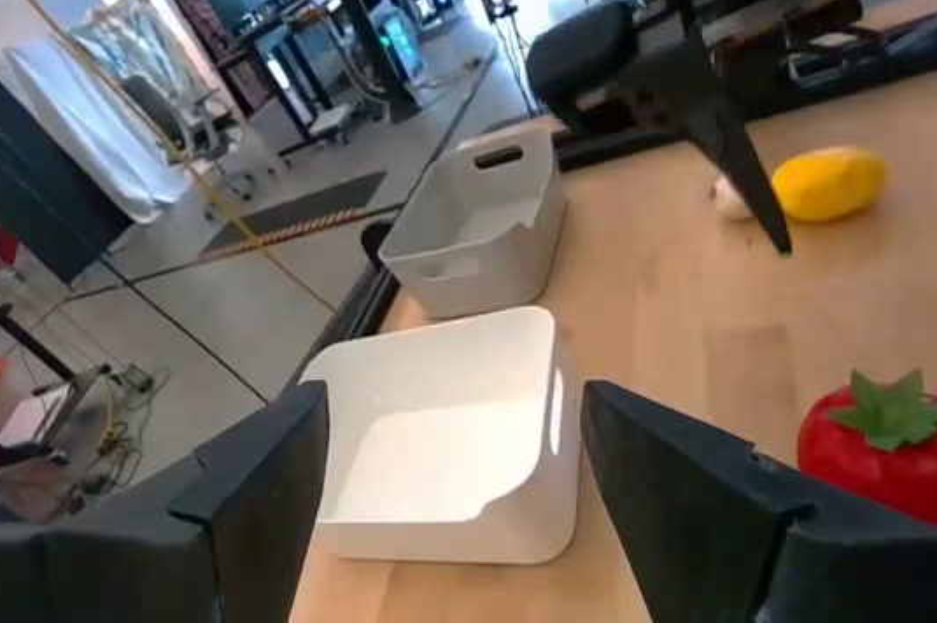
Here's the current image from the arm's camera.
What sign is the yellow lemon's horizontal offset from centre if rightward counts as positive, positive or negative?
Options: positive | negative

positive

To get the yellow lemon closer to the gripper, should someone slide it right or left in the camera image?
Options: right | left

left

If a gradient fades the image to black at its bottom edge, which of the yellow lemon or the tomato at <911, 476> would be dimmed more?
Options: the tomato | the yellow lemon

the tomato

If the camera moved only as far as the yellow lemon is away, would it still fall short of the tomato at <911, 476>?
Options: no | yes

no

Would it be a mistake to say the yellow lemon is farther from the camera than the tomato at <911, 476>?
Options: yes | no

no

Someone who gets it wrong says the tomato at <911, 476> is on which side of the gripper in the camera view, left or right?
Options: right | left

left

